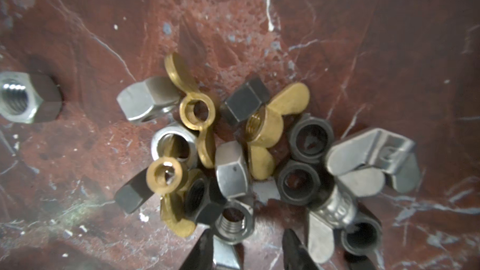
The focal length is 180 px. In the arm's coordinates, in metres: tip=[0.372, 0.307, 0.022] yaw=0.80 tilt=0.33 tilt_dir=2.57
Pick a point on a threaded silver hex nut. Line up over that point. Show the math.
Threaded silver hex nut: at (233, 222)
Going straight down, the gripper lands at: (249, 235)
Error right in the picture ≈ -0.010 m
Error up in the picture ≈ 0.002 m
Picture right, in the arm's axes = (cos(yaw), sin(yaw)) = (cos(0.80), sin(0.80)) = (0.697, 0.717)
Picture up, in the arm's axes = (-sin(yaw), cos(yaw)) = (-0.717, 0.697)
Move = error right * picture right + error up * picture up = -0.010 * (0.697, 0.717) + 0.002 * (-0.717, 0.697) = (-0.008, -0.006) m
New position = tip + move = (0.372, 0.307) + (-0.008, -0.006) = (0.364, 0.301) m
Distance to move = sqrt((-0.008)^2 + (-0.006)^2) = 0.010 m
Lined up before moving (within 0.02 m)? 0.010 < 0.02, so yes
